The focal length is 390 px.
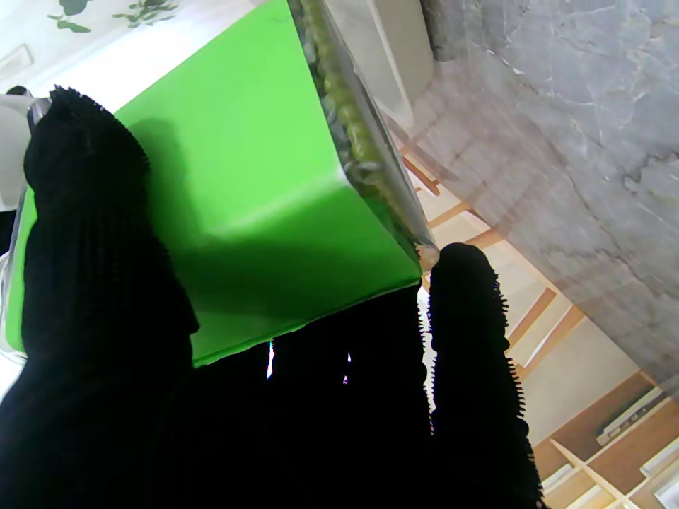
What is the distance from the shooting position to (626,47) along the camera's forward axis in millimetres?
168

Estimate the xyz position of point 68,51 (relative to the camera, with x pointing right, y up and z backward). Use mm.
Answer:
(-581, 437, -774)

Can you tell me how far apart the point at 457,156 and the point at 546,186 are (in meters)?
0.126

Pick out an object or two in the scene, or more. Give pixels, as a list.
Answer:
- container (255,205)

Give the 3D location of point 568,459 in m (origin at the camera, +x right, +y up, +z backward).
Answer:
(0.211, -0.191, -0.376)

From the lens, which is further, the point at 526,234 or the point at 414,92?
the point at 526,234

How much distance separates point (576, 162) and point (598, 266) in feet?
0.380

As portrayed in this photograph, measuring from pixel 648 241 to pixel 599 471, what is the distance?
0.243 metres

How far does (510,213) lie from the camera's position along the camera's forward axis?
0.407m

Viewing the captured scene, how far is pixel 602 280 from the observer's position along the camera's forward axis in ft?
1.115

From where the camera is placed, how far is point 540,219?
357 millimetres

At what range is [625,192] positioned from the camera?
9.24 inches

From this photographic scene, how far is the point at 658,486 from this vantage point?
0.362 m

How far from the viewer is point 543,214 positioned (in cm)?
34.7

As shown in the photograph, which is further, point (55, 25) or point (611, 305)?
point (55, 25)

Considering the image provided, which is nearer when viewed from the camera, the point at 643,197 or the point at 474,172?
the point at 643,197

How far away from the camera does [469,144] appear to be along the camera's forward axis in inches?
14.60

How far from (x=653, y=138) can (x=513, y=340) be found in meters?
0.283
